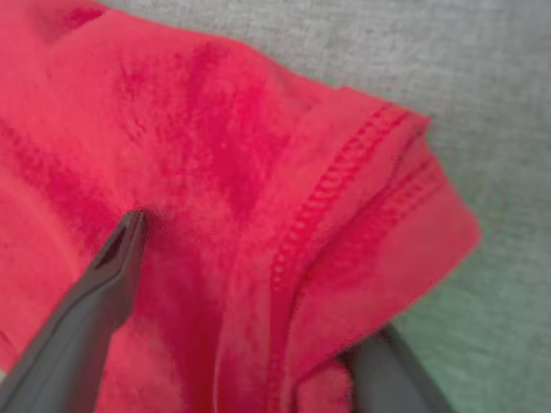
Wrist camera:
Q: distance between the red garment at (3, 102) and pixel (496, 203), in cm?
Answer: roughly 15.0 centimetres
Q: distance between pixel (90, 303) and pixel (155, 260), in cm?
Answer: roughly 3.3 centimetres
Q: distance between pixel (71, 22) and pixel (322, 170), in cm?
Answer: roughly 9.0 centimetres
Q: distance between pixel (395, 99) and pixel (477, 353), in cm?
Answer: roughly 6.5 centimetres
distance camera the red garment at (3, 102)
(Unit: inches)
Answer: roughly 4.3 inches
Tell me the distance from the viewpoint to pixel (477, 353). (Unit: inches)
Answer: roughly 3.7 inches
